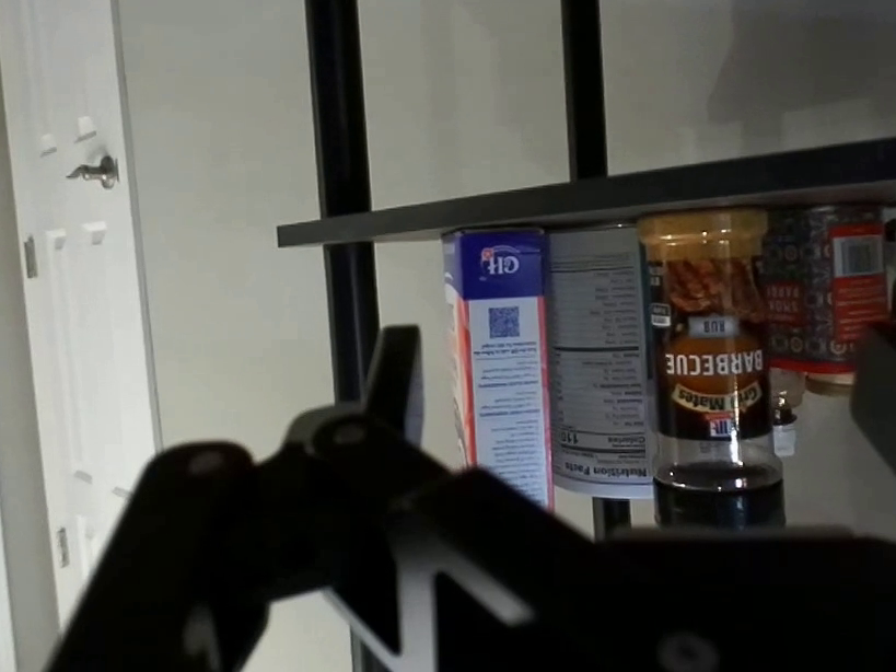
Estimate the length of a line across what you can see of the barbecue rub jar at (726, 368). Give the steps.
Actual span ≈ 4.6 cm
Opposite edges: (655, 372), (767, 366)
Span in pixels = √((767 - 655)² + (372 - 366)²) = 112 px
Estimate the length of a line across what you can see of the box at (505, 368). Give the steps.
Actual span ≈ 4.3 cm
Opposite edges: (453, 370), (546, 368)
Span in pixels = √((546 - 453)² + (370 - 368)²) = 93 px
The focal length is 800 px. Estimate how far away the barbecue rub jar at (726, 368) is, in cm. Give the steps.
Distance from the camera = focal length × actual span / span in pixels = 800 × 4.6 / 112 = 32.9 cm
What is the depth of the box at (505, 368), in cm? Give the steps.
Distance from the camera = focal length × actual span / span in pixels = 800 × 4.3 / 93 = 37.0 cm
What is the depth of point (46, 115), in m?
1.827
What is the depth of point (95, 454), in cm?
181.3
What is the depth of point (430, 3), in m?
1.005
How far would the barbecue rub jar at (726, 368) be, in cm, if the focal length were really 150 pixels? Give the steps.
Distance from the camera = focal length × actual span / span in pixels = 150 × 4.6 / 112 = 6.2 cm
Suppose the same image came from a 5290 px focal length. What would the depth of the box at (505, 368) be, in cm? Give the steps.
Distance from the camera = focal length × actual span / span in pixels = 5290 × 4.3 / 93 = 244.6 cm
